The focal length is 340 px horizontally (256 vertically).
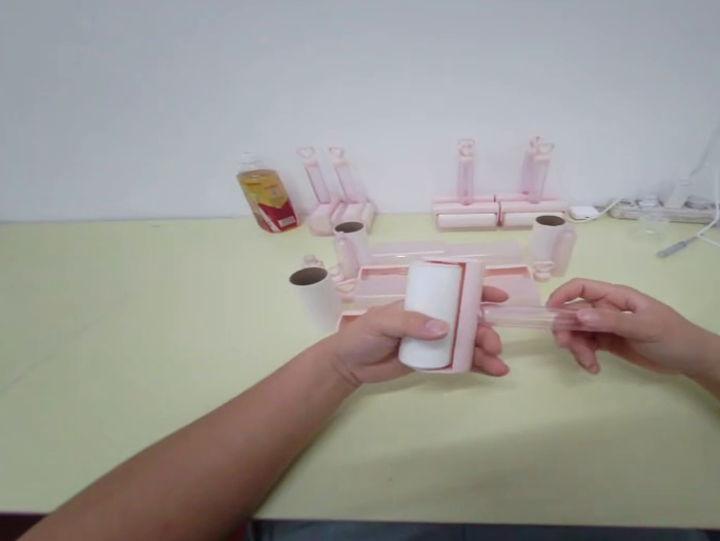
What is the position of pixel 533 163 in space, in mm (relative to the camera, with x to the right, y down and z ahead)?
(289, -240, 521)

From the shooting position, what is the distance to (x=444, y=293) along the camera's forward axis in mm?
247

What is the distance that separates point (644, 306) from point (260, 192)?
0.63 metres

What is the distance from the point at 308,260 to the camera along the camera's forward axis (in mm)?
419

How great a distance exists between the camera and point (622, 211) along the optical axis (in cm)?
55.7

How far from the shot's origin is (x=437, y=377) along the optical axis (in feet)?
1.09

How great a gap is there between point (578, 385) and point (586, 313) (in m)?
0.13

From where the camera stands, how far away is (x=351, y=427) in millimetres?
317

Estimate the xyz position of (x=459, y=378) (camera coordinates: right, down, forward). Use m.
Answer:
(0.098, 0.141, 0.331)

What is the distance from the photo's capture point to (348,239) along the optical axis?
461 mm

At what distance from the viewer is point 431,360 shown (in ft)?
0.84

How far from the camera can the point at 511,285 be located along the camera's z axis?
0.46 m

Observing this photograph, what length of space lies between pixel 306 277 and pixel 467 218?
1.134 feet

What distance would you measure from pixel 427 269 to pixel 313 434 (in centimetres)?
19.5

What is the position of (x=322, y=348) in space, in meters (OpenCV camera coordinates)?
(-0.028, 0.084, 0.299)

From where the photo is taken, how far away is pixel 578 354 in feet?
0.83

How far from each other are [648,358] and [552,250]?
238mm
